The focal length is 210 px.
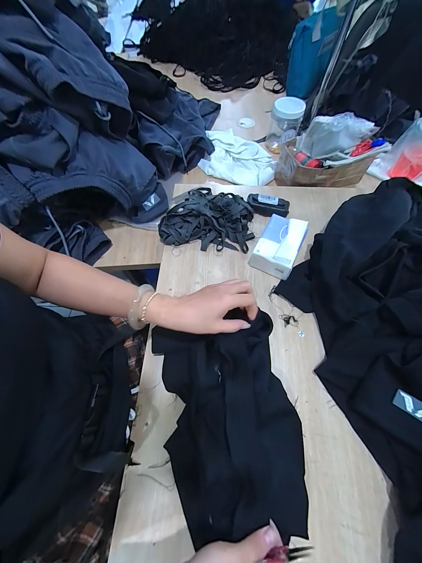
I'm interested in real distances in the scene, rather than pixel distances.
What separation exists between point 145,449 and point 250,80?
4.282 ft

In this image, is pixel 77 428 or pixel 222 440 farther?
pixel 222 440

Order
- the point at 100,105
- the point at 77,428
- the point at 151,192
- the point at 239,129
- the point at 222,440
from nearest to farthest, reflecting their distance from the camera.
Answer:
1. the point at 77,428
2. the point at 222,440
3. the point at 100,105
4. the point at 151,192
5. the point at 239,129

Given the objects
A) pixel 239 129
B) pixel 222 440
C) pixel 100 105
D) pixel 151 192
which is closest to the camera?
pixel 222 440

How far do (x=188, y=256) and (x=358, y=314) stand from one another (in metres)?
0.350

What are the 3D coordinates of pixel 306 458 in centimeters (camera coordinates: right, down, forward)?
(15.0, 27.8, 33.2)

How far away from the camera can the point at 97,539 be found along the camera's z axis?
30.2 centimetres

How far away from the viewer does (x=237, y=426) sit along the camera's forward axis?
0.316 m

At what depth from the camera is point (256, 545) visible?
236 mm

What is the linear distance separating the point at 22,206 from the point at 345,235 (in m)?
0.618

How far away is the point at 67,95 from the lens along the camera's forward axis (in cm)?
38.3

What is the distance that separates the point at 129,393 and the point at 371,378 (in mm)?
391

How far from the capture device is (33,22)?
36.3 cm

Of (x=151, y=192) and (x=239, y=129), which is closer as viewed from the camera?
(x=151, y=192)

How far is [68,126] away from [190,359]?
50.1cm

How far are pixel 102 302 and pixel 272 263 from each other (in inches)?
12.58

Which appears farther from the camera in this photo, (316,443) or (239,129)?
(239,129)

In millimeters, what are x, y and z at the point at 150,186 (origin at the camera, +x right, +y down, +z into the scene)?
(-160, -250, 554)

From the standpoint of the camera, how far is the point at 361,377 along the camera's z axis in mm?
344

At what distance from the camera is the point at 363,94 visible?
2.281 feet

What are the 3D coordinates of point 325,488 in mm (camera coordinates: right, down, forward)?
(170, 308, 314)

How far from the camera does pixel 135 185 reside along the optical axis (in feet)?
1.652

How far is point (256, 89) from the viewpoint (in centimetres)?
88.8
